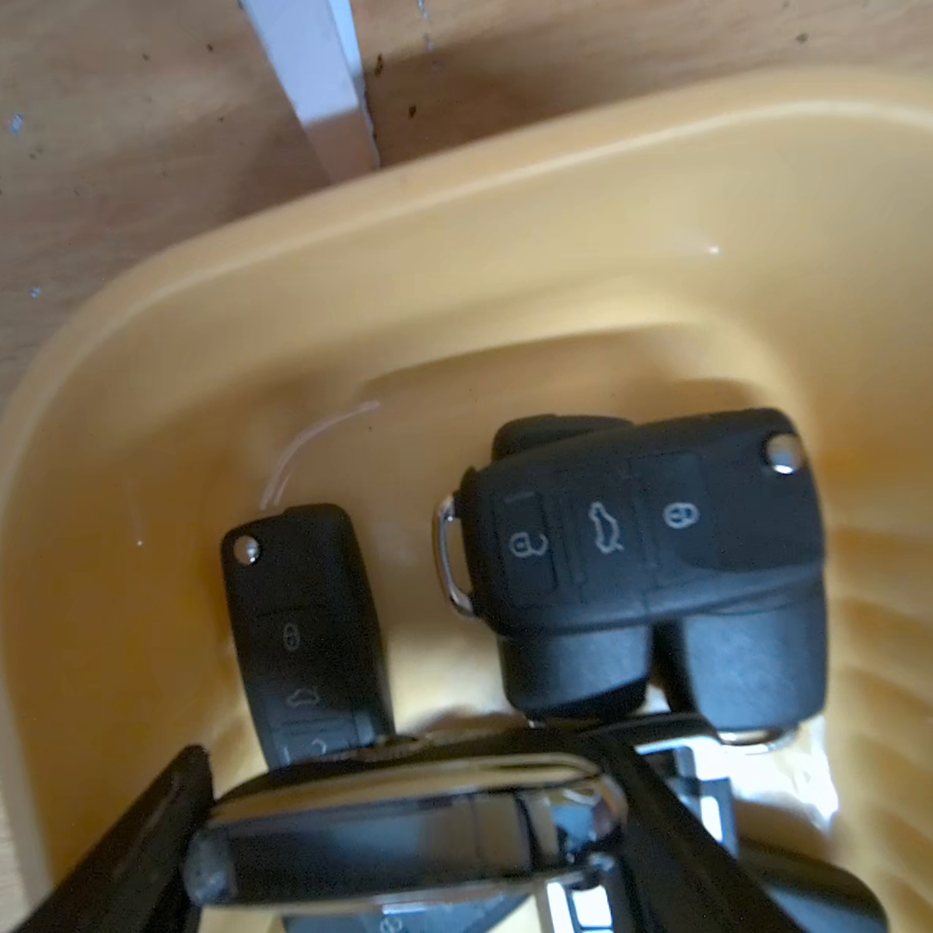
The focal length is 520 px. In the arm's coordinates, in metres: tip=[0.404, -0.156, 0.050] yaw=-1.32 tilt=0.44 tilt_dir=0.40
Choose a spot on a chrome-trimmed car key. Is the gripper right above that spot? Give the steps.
Chrome-trimmed car key: pixel (357, 840)
Where the gripper would land: (395, 767)
Gap right in the image ≈ -0.002 m
Gap up in the image ≈ 0.008 m (measured in the arm's xy plane; from this camera angle, the point appears below the landing spot)
Image right, in the arm's axes = (cos(yaw), sin(yaw)) = (cos(-1.32), sin(-1.32)) = (0.248, -0.969)
Image up, in the arm's axes = (-sin(yaw), cos(yaw)) = (0.969, 0.248)
Move = gap right × image right + gap up × image up = -0.002 × (0.248, -0.969) + 0.008 × (0.969, 0.248) = (0.007, 0.004) m
New position = tip + move = (0.404, -0.156) + (0.007, 0.004) = (0.411, -0.152) m
Length of the move = √(0.007² + 0.004²) = 0.008 m
Lined up (within 0.02 m)? 0.008 < 0.02, so yes
